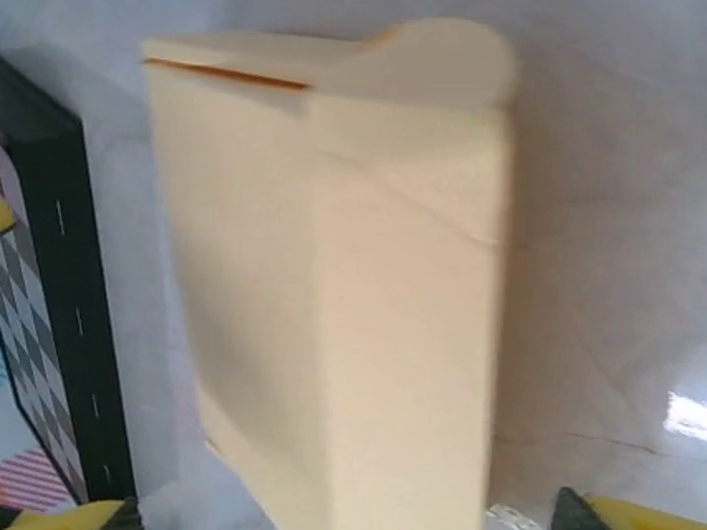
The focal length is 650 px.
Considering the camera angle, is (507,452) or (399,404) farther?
(507,452)

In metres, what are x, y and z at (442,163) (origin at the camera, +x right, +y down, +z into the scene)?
(0.015, -0.017, 0.110)

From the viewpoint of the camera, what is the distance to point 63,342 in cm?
43.0

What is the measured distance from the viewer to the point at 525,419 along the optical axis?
0.184 metres

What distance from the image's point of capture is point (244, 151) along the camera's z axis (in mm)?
161

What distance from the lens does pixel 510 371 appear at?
18.2 centimetres

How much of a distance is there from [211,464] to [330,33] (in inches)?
11.05

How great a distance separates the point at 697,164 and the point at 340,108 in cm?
7.1

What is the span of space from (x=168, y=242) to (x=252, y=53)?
0.187m

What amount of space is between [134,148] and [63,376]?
0.200 m

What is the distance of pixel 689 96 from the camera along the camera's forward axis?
4.97 inches

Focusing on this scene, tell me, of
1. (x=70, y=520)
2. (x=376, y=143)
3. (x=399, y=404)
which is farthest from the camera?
(x=399, y=404)

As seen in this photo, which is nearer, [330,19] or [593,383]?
[593,383]

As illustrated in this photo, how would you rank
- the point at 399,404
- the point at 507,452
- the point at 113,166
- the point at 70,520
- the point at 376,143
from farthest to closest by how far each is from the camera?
the point at 113,166, the point at 507,452, the point at 399,404, the point at 376,143, the point at 70,520

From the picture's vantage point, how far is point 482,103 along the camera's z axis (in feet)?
0.345

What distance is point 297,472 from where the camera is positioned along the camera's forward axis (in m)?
0.181

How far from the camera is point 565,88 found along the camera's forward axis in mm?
145

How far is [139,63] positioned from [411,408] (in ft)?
0.752

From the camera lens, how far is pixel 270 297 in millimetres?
169

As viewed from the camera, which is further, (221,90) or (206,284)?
(206,284)

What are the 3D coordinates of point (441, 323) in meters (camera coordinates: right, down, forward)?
(0.016, 0.011, 0.123)

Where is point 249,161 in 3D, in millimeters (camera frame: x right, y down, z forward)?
(-26, -25, 161)

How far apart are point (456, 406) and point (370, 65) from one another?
68 millimetres
